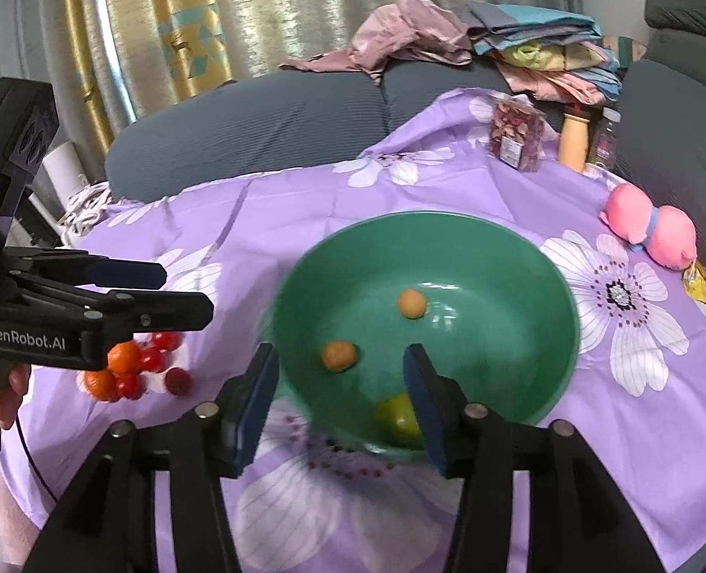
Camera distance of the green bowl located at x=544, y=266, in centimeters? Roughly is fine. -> approximately 20cm
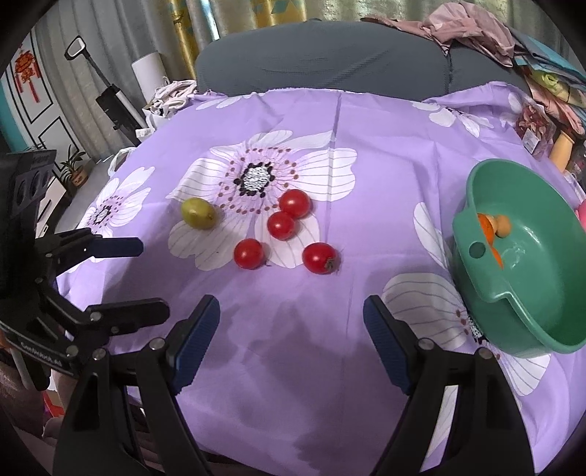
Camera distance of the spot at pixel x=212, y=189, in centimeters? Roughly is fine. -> approximately 28cm
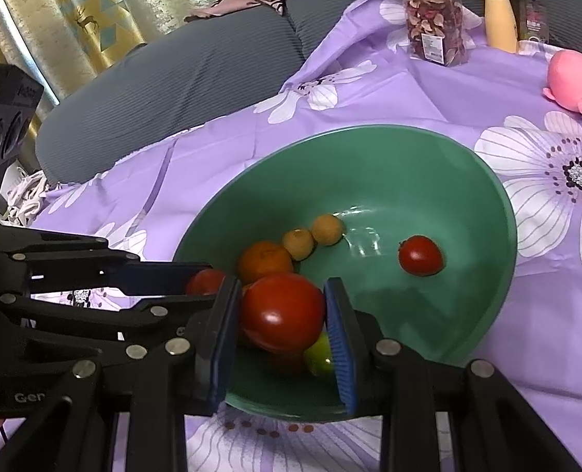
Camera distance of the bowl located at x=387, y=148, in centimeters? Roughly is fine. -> approximately 22cm
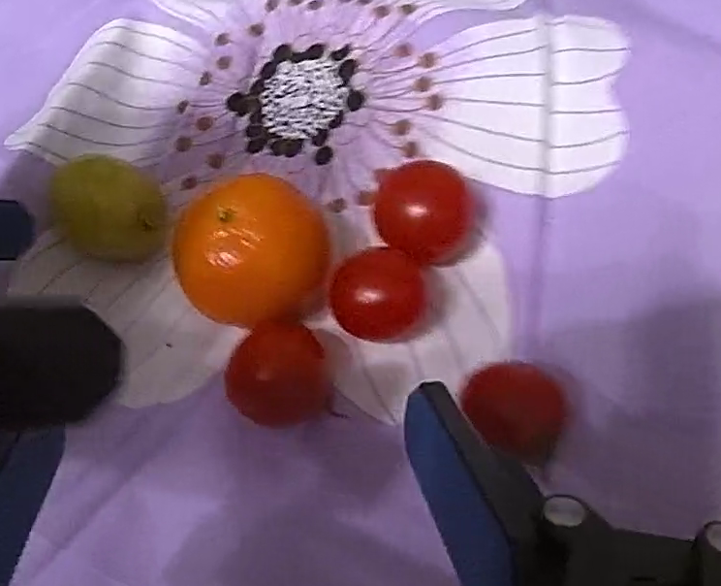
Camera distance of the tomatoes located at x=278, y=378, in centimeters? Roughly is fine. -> approximately 15cm
